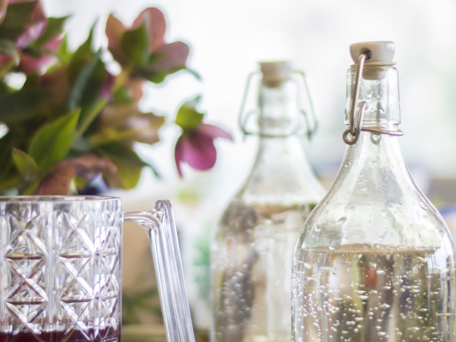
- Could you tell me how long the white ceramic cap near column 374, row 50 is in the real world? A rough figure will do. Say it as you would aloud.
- One inch
